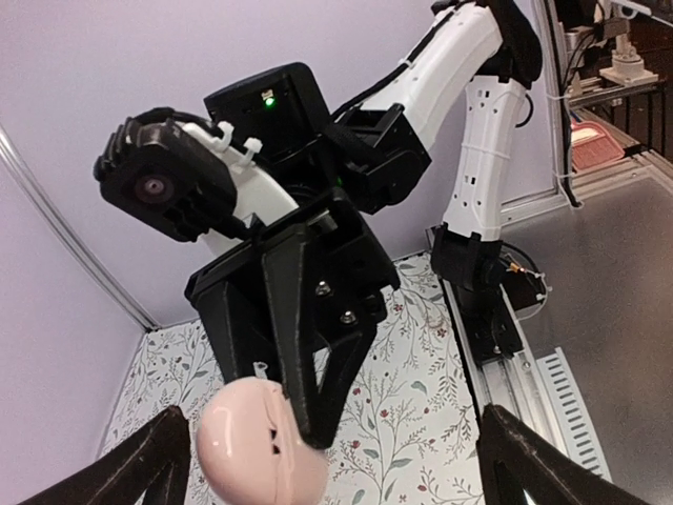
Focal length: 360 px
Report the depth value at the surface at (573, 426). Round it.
Looks like 31 cm.
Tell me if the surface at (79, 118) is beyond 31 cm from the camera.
Yep
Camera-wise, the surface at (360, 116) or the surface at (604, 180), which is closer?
The surface at (360, 116) is nearer.
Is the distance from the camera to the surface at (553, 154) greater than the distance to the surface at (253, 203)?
Yep
